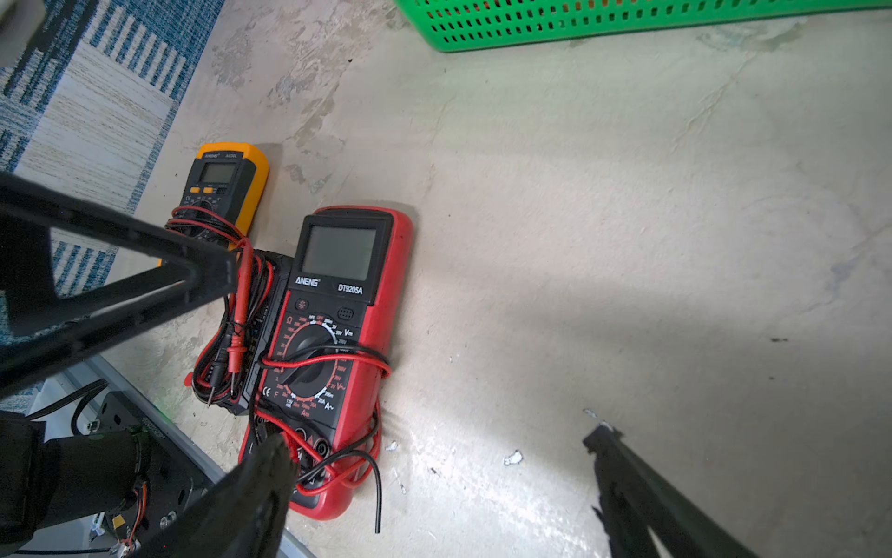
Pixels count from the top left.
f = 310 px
The orange multimeter at (227, 182): lateral and vertical shift needed to align the TCP (cm)? No need to be exact.
=> 21cm to the left, then 3cm up.
Would the orange multimeter at (227, 182) remain out ahead of the end effector after it moves 50cm forward? Return a boolean.
=> False
